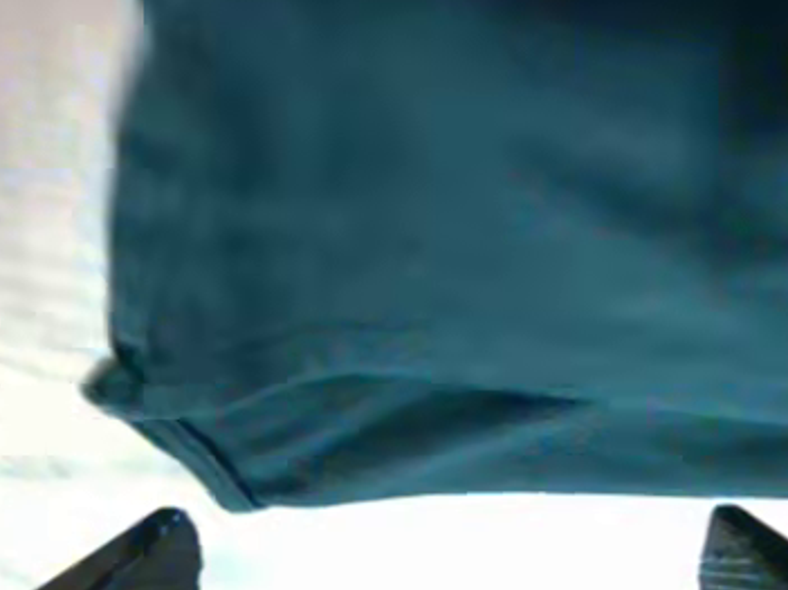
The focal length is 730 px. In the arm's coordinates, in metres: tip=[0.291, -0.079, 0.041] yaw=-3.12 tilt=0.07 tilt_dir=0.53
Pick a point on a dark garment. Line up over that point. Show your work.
Dark garment: at (634, 198)
Spot straight below the gripper: (450, 328)
Offset right in the picture ≈ 0.032 m
Offset up in the picture ≈ 0.029 m
Picture right, in the arm's axes = (cos(yaw), sin(yaw)) = (cos(-3.12), sin(-3.12)) = (-1.000, -0.022)
Picture up, in the arm's axes = (-sin(yaw), cos(yaw)) = (0.022, -1.000)
Move = offset right * picture right + offset up * picture up = 0.032 * (-1.000, -0.022) + 0.029 * (0.022, -1.000) = (-0.031, -0.030) m
Goal = tip + move = (0.291, -0.079) + (-0.031, -0.030) = (0.260, -0.109) m
Distance to move = sqrt((-0.031)^2 + (-0.030)^2) = 0.043 m
Lined up before moving (within 0.02 m)? 0.043 >= 0.02, so no
